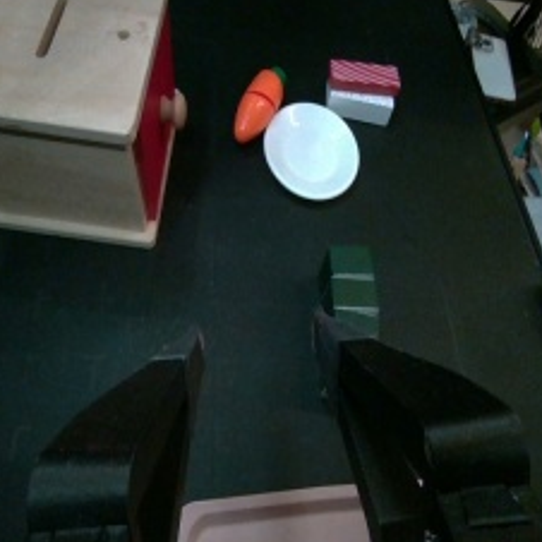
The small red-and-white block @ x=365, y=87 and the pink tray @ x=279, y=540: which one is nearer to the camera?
The pink tray

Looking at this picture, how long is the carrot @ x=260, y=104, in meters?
~0.086 m

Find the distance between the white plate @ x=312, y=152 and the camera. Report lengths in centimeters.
~41.8 cm

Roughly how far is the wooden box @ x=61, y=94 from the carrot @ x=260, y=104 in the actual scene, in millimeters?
~212 mm

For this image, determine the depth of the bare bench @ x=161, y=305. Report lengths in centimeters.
~33.3 cm

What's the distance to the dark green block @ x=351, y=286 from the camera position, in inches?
~12.0 in

